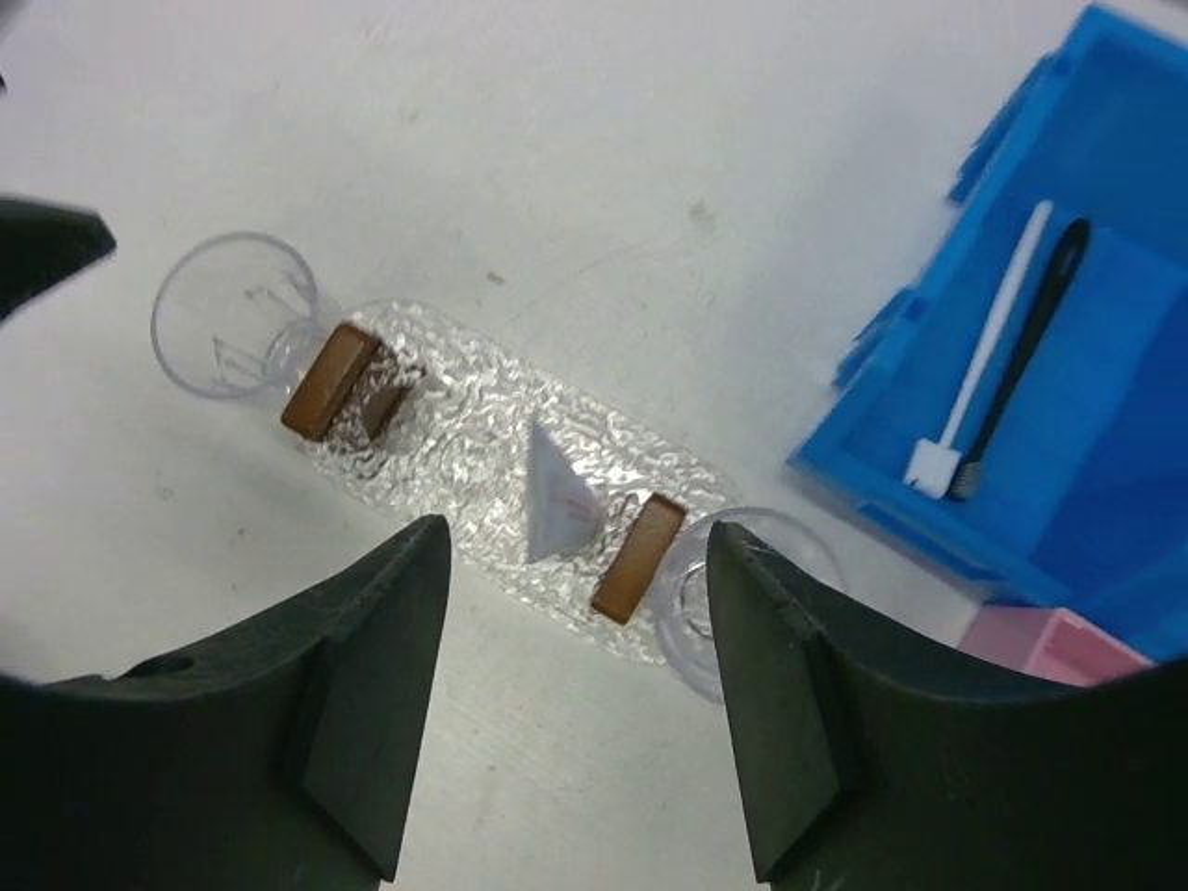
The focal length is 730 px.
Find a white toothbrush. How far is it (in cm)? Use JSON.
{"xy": [934, 463], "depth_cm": 38.5}
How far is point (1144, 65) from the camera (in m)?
0.33
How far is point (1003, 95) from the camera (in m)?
0.44
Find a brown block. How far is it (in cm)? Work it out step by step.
Position in the image: (654, 529)
Edge pixels: (607, 615), (670, 501)
Size in pixels = √((670 - 607)² + (615 - 501)²) = 130 px
Physical size ≈ 5.7 cm
Depth = focal length · physical size / size in pixels = 730 · 5.7 / 130 = 32.0 cm
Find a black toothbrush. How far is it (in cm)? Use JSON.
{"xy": [1070, 249], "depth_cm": 41.0}
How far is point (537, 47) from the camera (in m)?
0.46
